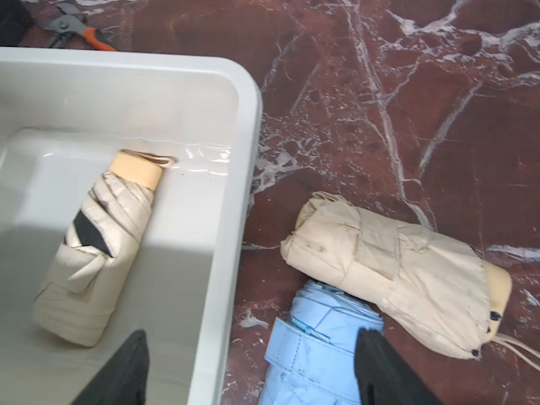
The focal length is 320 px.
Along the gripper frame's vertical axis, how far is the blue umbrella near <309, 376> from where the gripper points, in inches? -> Move the gripper 5.8 inches down.
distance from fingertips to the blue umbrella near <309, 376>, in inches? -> Looks like 6.8 inches.
